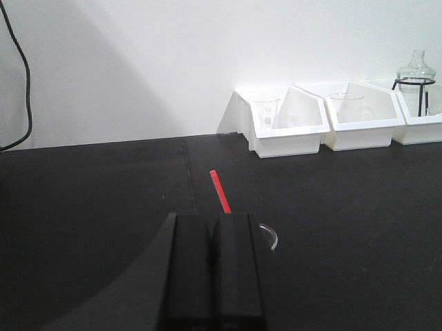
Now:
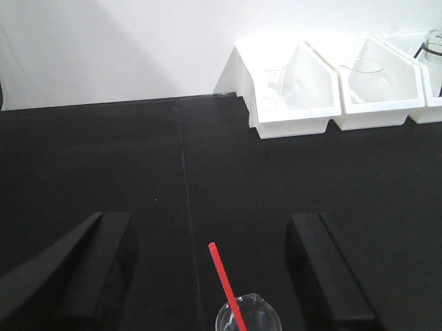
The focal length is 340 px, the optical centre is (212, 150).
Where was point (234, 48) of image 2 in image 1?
[234, 92]
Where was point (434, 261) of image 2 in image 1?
[428, 228]
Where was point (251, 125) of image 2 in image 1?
[250, 149]
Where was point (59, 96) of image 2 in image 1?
[78, 135]
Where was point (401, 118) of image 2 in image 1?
[387, 139]
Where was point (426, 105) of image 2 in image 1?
[406, 124]
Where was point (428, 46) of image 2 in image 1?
[400, 79]
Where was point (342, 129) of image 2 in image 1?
[333, 149]
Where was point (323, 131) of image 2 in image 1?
[316, 151]
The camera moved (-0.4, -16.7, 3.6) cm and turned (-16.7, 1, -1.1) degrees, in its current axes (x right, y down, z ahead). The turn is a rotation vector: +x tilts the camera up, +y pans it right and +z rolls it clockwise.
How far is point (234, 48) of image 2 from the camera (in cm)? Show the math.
In image 1: (234, 92)
Lens distortion: small
Corrected for the turn = (234, 92) rotated by (16.7, -1, 1.1) degrees = (232, -18)
Disparity in y = -18 - 48 = -66 px
Pixels from centre = -18 - 150 = -168 px
Depth = (focal length × move down - pixels from centre × move ahead) / disparity = (340 × (-16.7) - (-168) × 3.6) / (-66) = (-5678 - (-604.8)) / (-66) = -5073.2 / (-66) = 76.9 cm
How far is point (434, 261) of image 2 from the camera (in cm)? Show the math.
In image 1: (428, 228)
Lens distortion: small
Corrected for the turn = (428, 228) rotated by (16.7, -1, 1.1) degrees = (414, 131)
Disparity in y = 131 - 261 = -130 px
Pixels from centre = 131 - 150 = -19 px
Depth = (focal length × move down - pixels from centre × move ahead) / disparity = (340 × (-16.7) - (-19) × 3.6) / (-130) = (-5678 - (-68.4)) / (-130) = -5609.6 / (-130) = 43.2 cm
